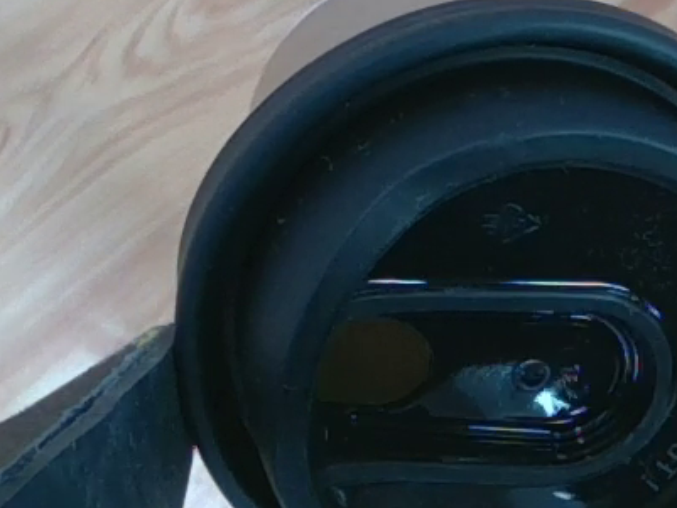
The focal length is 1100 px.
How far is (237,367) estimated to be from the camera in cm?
13.8

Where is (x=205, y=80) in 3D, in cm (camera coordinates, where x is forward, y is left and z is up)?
(44.5, 5.1, 6.9)

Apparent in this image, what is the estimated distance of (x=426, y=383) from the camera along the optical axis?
5.38 inches

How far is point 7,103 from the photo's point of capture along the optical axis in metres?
0.44

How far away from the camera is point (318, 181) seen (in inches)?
5.10

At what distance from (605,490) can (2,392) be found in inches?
13.35

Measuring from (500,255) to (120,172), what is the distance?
331mm

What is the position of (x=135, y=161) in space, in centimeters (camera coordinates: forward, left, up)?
(44.3, 7.7, 3.7)

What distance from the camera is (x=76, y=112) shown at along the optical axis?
1.442 ft

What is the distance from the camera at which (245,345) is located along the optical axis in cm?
13.3

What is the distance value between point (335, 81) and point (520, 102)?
22mm

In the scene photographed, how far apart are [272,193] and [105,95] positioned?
1.056 ft

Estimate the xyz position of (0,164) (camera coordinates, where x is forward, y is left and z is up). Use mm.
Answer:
(437, 126, 34)

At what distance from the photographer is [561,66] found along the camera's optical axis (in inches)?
5.19

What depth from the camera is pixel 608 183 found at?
0.12 m

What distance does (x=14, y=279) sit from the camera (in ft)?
1.44

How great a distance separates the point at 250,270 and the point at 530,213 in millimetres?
34

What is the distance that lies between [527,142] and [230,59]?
338 millimetres
